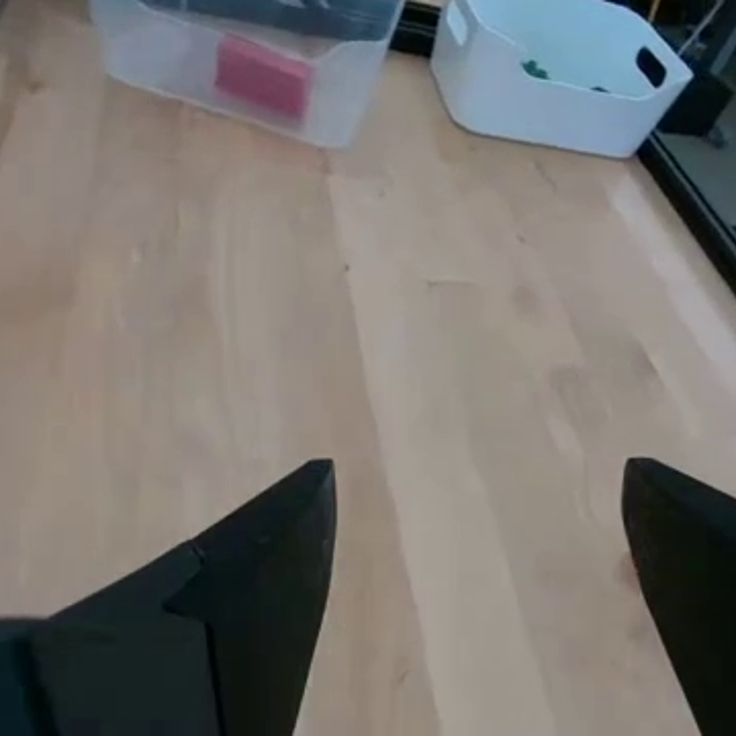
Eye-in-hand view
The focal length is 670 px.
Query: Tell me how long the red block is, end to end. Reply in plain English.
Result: 5.7 cm.
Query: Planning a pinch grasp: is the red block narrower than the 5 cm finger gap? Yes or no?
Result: Yes
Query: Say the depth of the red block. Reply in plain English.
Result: Close to 41.4 cm.
